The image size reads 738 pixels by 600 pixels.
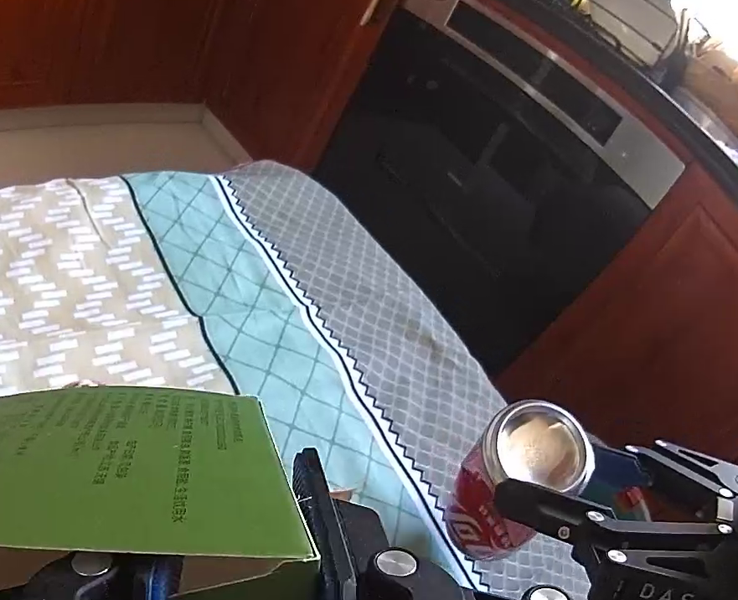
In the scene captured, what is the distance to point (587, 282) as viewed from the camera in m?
0.770

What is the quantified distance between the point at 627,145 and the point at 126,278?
2.297ft

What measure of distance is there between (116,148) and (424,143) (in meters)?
0.776

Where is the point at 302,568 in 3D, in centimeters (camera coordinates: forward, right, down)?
(7.7, -0.9, 4.5)

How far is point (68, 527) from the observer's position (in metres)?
0.071

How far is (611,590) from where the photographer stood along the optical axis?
143mm

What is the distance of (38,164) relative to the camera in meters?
0.993

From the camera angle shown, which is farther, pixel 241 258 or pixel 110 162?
pixel 110 162

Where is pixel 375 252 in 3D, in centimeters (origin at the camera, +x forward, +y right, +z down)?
(46.8, 0.7, -4.3)

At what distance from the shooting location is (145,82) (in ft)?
3.986

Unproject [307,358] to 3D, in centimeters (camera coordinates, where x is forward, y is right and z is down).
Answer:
(33.3, -4.0, 3.8)

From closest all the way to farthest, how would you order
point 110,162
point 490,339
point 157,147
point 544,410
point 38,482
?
point 38,482
point 544,410
point 490,339
point 110,162
point 157,147

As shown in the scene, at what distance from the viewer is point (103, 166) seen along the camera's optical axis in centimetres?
109.2

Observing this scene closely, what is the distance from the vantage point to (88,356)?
25.1 cm

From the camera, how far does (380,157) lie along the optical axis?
1.023 meters

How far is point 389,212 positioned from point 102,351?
0.828 m

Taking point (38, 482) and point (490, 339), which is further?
point (490, 339)

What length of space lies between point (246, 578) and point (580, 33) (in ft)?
2.749

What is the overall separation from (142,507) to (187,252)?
0.946 ft

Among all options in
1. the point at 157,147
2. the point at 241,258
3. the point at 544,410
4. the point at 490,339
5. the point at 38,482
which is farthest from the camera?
the point at 157,147

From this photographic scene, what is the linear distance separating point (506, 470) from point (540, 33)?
0.752 m

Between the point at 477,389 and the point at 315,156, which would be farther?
the point at 315,156

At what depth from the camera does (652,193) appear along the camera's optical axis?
2.185 ft
